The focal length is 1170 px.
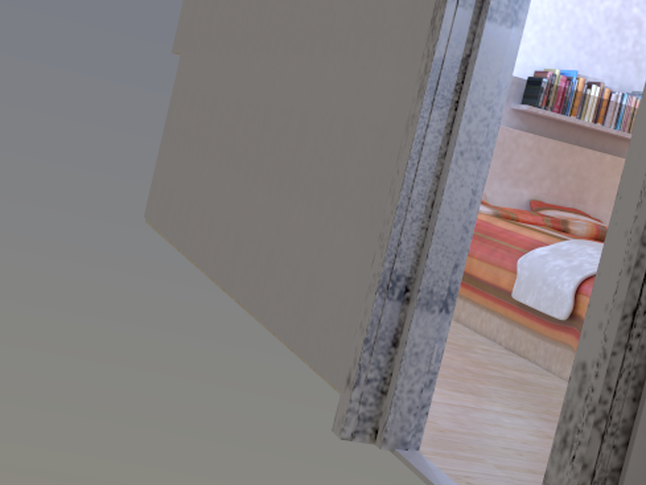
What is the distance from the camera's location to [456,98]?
8.72 ft

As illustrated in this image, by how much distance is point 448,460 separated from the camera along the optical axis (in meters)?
2.71

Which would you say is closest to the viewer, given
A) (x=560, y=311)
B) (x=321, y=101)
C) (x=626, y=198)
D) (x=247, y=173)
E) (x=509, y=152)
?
(x=626, y=198)

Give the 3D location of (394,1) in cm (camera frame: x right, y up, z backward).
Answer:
(21, 71, -346)

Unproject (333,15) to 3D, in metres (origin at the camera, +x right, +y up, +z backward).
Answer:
(0.04, 0.77, -4.01)

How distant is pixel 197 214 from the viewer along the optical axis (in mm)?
5367

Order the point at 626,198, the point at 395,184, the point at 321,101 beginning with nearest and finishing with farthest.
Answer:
the point at 626,198 → the point at 395,184 → the point at 321,101

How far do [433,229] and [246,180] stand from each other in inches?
82.6

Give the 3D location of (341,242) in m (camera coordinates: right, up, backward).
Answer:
(0.06, 0.00, -3.48)

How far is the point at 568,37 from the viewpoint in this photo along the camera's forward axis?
7.20 m

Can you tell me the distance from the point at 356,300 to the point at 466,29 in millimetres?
936

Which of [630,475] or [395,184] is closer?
[630,475]

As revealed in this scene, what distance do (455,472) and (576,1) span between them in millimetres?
5143

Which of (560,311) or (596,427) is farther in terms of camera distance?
(560,311)

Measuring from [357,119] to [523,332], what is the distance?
150cm

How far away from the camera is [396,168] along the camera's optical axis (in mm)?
2706

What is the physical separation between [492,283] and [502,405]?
141 cm

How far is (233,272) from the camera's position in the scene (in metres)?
4.58

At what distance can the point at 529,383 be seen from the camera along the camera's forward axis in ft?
13.3

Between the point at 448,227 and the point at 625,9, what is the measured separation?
16.8 ft

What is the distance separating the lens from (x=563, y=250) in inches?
182

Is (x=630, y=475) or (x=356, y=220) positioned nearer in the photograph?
(x=630, y=475)

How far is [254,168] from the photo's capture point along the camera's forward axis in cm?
459
